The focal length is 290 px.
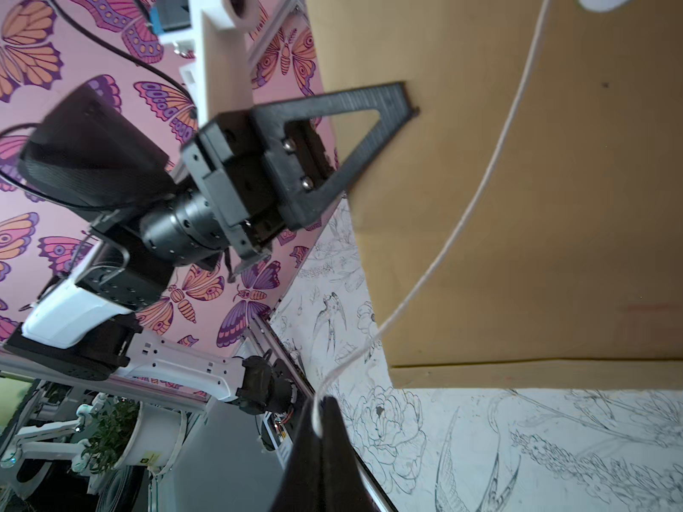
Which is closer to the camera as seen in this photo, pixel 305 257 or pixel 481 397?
pixel 481 397

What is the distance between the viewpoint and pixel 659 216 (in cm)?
13.6

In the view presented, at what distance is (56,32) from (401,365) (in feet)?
2.68

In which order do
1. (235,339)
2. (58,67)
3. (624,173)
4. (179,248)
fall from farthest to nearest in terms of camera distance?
(235,339) → (58,67) → (179,248) → (624,173)

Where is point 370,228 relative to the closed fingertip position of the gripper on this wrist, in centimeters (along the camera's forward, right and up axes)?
(8.3, 2.4, 6.5)

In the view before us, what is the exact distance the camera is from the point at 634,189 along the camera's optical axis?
13.3cm

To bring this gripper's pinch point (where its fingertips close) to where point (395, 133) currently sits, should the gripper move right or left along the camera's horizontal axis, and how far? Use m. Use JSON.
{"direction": "right", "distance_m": 0.033}

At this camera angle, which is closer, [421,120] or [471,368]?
[421,120]

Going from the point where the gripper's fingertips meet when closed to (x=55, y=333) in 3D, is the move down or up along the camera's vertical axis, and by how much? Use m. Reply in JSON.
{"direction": "down", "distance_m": 0.032}

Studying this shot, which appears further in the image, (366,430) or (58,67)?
(58,67)

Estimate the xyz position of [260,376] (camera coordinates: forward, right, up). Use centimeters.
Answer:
(54.2, -15.6, -21.5)

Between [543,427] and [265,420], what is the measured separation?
19.63 inches

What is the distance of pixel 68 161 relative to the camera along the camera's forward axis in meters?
0.15

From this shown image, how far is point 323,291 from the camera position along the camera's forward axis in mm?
723

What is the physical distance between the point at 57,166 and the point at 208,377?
40.8 centimetres

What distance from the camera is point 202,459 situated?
2.422 feet

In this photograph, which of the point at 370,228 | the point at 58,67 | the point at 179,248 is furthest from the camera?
the point at 58,67

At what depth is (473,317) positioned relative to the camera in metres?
0.19

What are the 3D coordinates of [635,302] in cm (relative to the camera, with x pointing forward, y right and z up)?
(15.8, 14.8, -2.2)

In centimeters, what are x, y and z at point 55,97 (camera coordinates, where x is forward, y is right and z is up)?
(52.7, -57.3, 29.7)

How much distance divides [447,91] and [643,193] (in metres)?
0.09

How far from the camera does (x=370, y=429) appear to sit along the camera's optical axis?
48.5cm

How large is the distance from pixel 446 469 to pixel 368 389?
0.16 meters

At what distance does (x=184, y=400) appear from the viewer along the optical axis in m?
0.82

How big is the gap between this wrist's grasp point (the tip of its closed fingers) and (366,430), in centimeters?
45.3

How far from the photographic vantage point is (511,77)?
0.414 feet

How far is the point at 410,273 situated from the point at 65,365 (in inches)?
17.02
